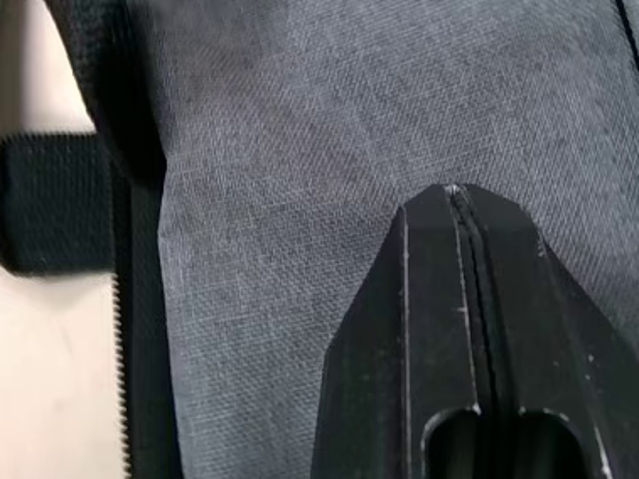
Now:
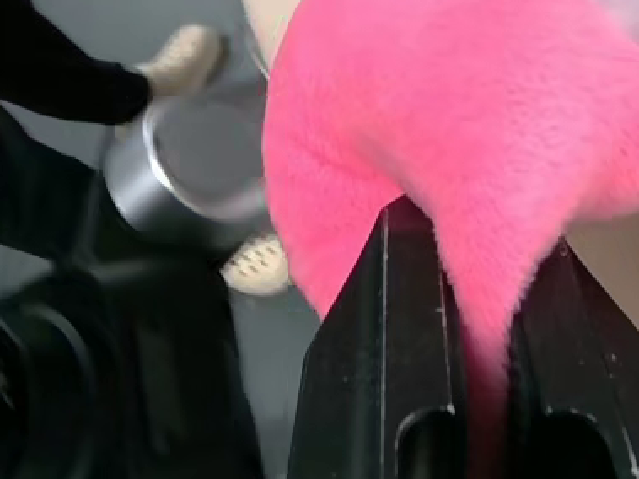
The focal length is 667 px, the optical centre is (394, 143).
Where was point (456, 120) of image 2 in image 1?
out of view
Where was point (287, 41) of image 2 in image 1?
out of view
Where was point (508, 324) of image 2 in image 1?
moved
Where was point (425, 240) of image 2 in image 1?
on the gripper
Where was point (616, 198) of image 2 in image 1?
moved
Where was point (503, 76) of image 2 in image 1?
out of view
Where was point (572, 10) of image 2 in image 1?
out of view
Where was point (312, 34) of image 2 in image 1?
out of view
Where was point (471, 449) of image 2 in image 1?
on the gripper
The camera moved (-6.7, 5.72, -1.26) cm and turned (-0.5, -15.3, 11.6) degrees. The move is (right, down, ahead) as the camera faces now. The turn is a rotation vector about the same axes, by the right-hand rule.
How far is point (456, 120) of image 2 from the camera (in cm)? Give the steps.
In image 1: out of view, so can't triangulate
Depth by eye ≈ 7.5 cm
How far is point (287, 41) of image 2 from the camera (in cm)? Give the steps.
In image 1: out of view, so can't triangulate
Depth by eye ≈ 10.6 cm
